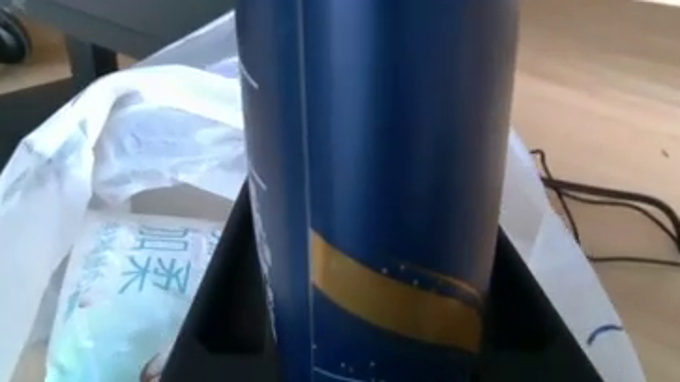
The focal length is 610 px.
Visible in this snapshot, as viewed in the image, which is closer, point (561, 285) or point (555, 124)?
point (561, 285)

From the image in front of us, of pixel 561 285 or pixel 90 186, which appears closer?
pixel 561 285

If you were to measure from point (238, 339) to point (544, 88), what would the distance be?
428 millimetres

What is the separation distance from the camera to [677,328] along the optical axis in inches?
13.54

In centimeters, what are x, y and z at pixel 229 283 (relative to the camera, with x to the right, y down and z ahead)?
(-1.6, 1.3, 8.8)

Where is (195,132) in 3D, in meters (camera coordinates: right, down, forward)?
(-0.058, -0.024, 0.247)

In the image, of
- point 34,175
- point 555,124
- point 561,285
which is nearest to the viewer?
point 561,285

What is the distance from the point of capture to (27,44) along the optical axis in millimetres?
641

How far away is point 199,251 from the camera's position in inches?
9.29

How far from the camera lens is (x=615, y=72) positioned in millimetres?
436

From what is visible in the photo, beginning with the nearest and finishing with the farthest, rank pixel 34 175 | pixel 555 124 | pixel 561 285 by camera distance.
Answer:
1. pixel 561 285
2. pixel 34 175
3. pixel 555 124

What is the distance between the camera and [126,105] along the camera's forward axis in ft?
0.826

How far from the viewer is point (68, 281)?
0.219 metres

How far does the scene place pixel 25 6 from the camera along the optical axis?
16.57 inches

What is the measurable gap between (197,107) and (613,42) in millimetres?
311

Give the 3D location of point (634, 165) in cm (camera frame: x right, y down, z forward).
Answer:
(21.2, -1.8, 45.6)

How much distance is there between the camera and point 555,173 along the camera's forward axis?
1.590 feet

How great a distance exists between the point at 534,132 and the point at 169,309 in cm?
35.9

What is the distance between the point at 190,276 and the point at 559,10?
1.091 ft

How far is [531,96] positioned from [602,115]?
51 millimetres

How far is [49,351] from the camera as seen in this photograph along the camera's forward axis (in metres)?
0.191

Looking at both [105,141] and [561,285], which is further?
[105,141]

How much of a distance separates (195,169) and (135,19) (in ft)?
0.457
